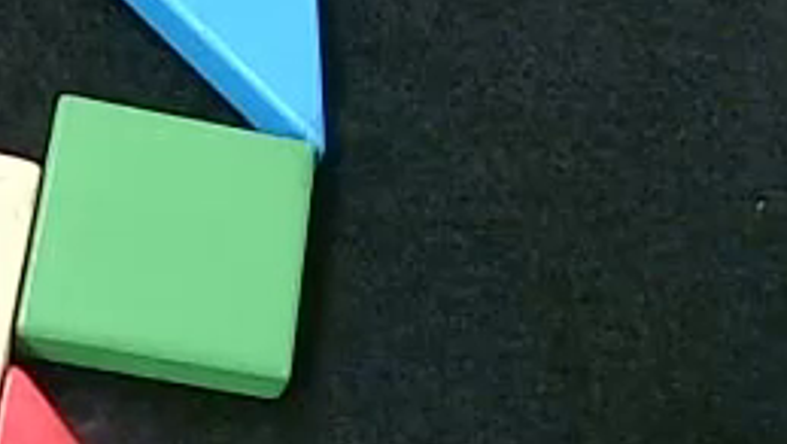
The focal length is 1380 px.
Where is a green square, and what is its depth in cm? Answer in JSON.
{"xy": [165, 263], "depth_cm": 17.7}
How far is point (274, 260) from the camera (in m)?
0.180
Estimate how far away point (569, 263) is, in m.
0.196
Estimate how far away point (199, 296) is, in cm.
17.6
